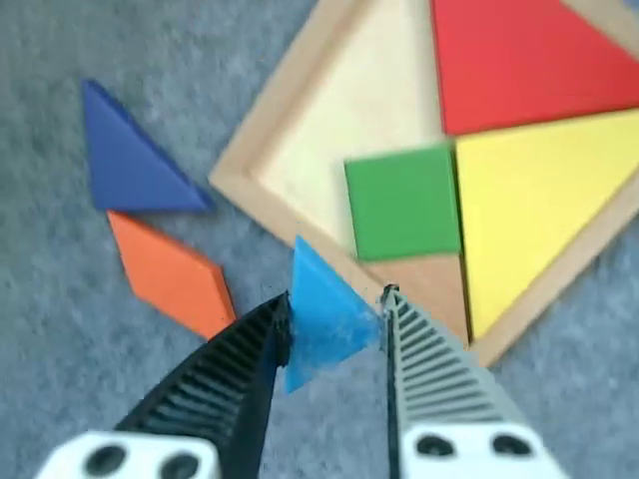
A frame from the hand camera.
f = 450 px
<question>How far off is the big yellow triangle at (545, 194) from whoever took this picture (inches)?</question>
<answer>5.7 inches</answer>
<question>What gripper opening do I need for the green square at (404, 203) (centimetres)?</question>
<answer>3.6 centimetres</answer>
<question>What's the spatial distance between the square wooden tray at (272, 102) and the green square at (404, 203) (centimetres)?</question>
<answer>5.8 centimetres</answer>
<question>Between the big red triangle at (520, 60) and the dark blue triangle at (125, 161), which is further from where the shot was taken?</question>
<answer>The dark blue triangle</answer>
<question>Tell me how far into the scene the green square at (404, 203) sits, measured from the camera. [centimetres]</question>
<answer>15.3 centimetres</answer>
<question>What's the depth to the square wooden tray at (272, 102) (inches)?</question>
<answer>6.2 inches</answer>
